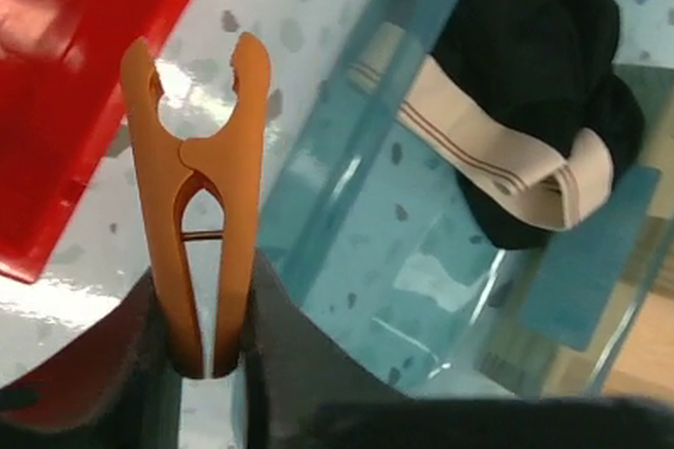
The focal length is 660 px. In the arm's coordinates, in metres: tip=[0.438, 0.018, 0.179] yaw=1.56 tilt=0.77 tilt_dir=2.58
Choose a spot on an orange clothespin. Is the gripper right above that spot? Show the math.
Orange clothespin: pixel (177, 167)
Where the gripper would land: (107, 170)
Error right in the image ~ -0.020 m (measured in the arm's xy plane; from this camera angle, the point appears right of the landing spot)
Error up in the image ~ 0.028 m
Image right, in the arm's axes = (cos(yaw), sin(yaw)) = (cos(1.56), sin(1.56)) = (0.011, 1.000)
Image up, in the arm's axes = (-sin(yaw), cos(yaw)) = (-1.000, 0.011)
Move = error right * image right + error up * image up = -0.020 * (0.011, 1.000) + 0.028 * (-1.000, 0.011) = (-0.028, -0.020) m
Target = tip + move = (0.438, 0.018) + (-0.028, -0.020) = (0.410, -0.002) m
Length of the move = sqrt((-0.028)**2 + (-0.020)**2) = 0.034 m
Lined up (within 0.02 m)? 0.034 >= 0.02, so no
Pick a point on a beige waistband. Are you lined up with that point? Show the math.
Beige waistband: pixel (532, 176)
Where the gripper would land: (107, 170)
Error right in the image ~ 0.236 m
Error up in the image ~ -0.032 m
Image right, in the arm's axes = (cos(yaw), sin(yaw)) = (cos(1.56), sin(1.56)) = (0.011, 1.000)
Image up, in the arm's axes = (-sin(yaw), cos(yaw)) = (-1.000, 0.011)
Move = error right * image right + error up * image up = 0.236 * (0.011, 1.000) + (-0.032) * (-1.000, 0.011) = (0.035, 0.236) m
Target = tip + move = (0.438, 0.018) + (0.035, 0.236) = (0.473, 0.254) m
Length of the move = sqrt(0.035**2 + 0.236**2) = 0.239 m
Lined up (within 0.02 m)? 0.239 >= 0.02, so no
